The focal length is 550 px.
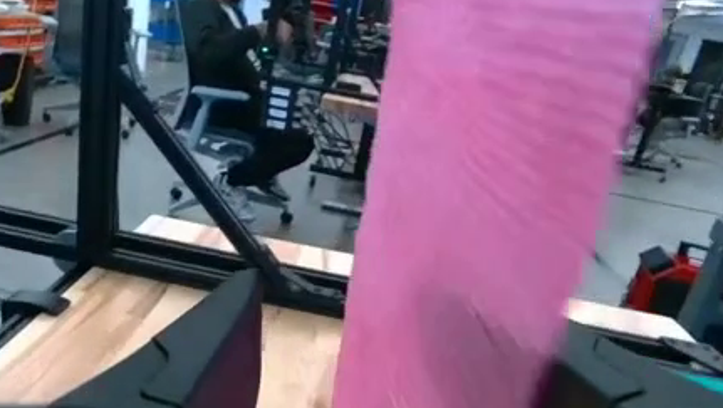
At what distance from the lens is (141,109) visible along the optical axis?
0.558 metres

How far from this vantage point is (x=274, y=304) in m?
0.617

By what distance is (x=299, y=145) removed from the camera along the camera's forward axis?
2391mm

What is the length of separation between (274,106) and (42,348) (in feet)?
6.132

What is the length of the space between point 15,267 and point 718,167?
5.930 metres

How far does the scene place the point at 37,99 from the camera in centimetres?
390.5

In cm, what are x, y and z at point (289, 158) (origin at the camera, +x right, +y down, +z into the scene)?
(-33.6, -20.8, 245.6)

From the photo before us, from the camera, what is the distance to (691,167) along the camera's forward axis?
566.7 centimetres

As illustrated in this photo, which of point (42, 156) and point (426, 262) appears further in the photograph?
point (42, 156)

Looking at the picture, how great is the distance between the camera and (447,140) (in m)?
0.091

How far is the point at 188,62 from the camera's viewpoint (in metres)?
2.462

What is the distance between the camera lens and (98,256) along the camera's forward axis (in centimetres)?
60.9

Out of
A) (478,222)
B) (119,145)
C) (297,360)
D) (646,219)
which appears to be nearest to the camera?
(478,222)

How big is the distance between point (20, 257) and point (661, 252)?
2701 millimetres

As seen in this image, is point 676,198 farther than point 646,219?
Yes

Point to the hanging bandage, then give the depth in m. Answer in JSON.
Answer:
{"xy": [485, 195], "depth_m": 0.082}

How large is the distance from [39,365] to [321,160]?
3328mm

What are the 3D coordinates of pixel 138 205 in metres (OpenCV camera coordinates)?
(-1.191, 0.008, 2.761)
